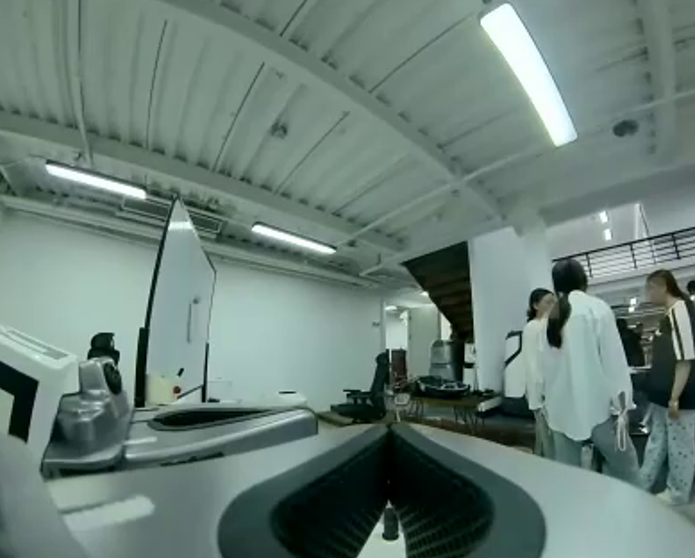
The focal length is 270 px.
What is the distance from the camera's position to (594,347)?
923 mm

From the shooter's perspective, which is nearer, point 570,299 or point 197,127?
point 570,299

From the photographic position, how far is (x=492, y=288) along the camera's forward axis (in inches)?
130.74

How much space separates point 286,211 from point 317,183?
0.53 m

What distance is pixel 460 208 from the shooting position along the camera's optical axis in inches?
122.31

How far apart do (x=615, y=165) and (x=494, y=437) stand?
125.63 inches

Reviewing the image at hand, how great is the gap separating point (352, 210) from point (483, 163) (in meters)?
1.65

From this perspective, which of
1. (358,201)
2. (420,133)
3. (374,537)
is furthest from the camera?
(358,201)

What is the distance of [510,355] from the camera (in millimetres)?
2852

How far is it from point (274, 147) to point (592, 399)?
2.98 metres

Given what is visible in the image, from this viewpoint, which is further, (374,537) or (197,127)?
(197,127)

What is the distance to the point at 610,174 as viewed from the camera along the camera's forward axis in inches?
73.30

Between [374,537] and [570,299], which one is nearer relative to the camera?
[374,537]

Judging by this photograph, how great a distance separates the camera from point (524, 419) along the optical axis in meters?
2.38

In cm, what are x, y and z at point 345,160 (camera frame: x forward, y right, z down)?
(252.2, -3.8, -114.3)

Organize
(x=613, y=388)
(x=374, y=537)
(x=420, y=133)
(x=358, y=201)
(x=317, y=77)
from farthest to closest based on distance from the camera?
1. (x=358, y=201)
2. (x=420, y=133)
3. (x=317, y=77)
4. (x=613, y=388)
5. (x=374, y=537)

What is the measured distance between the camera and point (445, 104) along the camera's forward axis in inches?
69.71

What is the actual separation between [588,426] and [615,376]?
0.910ft

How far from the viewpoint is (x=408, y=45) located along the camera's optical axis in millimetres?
1390

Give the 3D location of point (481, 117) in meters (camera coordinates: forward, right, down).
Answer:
(1.816, 1.016, -1.314)

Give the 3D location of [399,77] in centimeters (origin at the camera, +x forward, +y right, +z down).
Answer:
(162.7, 31.0, -140.2)

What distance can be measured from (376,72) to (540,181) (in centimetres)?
206.2

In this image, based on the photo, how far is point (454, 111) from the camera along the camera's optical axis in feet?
5.98
